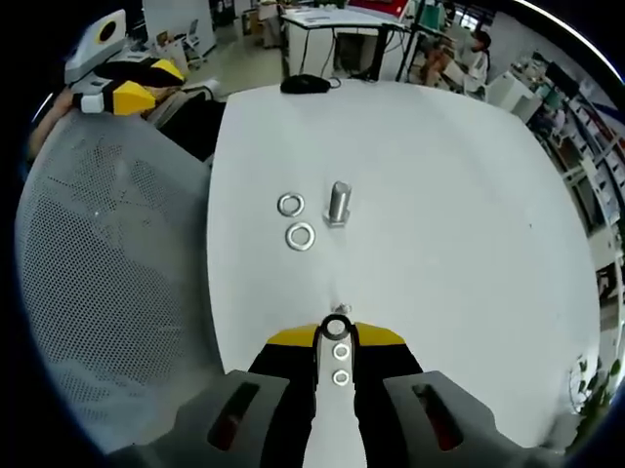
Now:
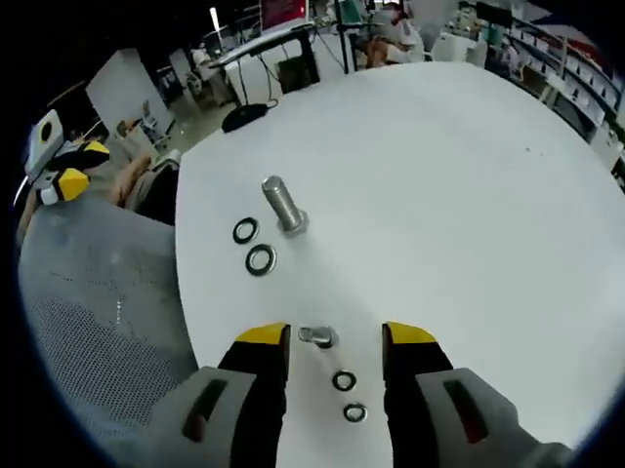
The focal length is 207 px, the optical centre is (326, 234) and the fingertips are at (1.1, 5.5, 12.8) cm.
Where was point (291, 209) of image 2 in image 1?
[343, 209]
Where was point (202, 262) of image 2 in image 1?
[238, 219]
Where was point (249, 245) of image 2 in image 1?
[291, 219]
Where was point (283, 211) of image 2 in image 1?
[337, 208]
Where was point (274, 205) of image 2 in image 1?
[333, 202]
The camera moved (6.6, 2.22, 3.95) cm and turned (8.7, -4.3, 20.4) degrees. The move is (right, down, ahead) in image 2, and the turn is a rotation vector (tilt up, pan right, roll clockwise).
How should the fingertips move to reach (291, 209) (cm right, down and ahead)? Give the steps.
In image 1: (343, 209)
Lens distortion: small
Corrected for the turn = (343, 209) rotated by (-8.7, 4.3, -20.4) degrees = (354, 233)
Parallax in x = 354 − 291 = 63 px
Pixels from centre = 354 − 326 = 28 px
Depth = (focal length × move right − pixels from centre × move ahead) ÷ parallax = (207 × 6.6 − 28 × 3.95) ÷ 63 = (1366.2 − 110.6) ÷ 63 = 1255.6 ÷ 63 = 19.9 cm
Right of the camera = (x − centre x) × depth ÷ focal length = (291 − 326) × 19.9 ÷ 207 = -3.4 cm
Down from the camera = (y − centre y) × depth ÷ focal length = (209 − 234) × 19.9 ÷ 207 = -2.4 cm
Offset = (right, down, depth) − fingertips = (-3.4, -2.4, 19.9) − (1.1, 5.5, 12.8) = (-4.5, -7.9, 7.1) cm
Between the fingers? no
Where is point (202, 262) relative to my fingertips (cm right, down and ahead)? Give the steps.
In image 1: (238, 219)
Lens distortion: too large to triangulate
Depth by eye ≈ 22.9 cm
Right of the camera ≈ -15.8 cm
Down from the camera ≈ 3.6 cm
Offset = (right, down, depth) − fingertips = (-15.8, 3.6, 22.9) − (1.1, 5.5, 12.8) = (-16.9, -1.9, 10.1) cm
Between the fingers? no
